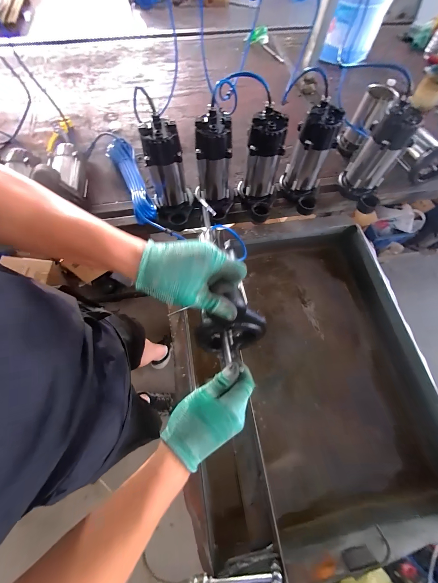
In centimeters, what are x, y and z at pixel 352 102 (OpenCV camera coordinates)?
(56.3, -79.8, 100.0)

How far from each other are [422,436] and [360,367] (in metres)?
0.196

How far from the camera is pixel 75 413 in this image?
0.293 m

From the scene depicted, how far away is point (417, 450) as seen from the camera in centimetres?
57.4

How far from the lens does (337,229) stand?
718 mm

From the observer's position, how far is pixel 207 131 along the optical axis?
20.95 inches

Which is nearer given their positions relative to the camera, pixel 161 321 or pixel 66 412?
pixel 66 412

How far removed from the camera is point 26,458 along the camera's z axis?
0.700 ft

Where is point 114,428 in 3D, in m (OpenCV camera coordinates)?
(-0.186, 0.242, 0.420)

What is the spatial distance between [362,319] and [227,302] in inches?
23.53

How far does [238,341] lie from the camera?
43.7cm

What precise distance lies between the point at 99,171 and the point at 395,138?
2.831 feet

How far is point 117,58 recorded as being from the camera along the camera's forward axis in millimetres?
1033

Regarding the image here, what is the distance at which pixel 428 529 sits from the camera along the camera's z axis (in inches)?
17.38

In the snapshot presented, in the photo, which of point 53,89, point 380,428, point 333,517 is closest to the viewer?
point 333,517

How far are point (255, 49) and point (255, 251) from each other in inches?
39.67

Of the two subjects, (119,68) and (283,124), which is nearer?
(283,124)

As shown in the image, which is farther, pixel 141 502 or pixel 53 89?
pixel 53 89

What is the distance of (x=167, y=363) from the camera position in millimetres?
1282

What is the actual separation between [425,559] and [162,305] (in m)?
1.472

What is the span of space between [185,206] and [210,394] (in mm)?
561

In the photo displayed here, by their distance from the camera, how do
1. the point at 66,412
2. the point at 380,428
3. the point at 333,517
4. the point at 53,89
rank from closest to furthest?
the point at 66,412, the point at 333,517, the point at 380,428, the point at 53,89

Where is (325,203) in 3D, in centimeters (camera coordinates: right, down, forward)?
(33.4, -27.7, 74.7)
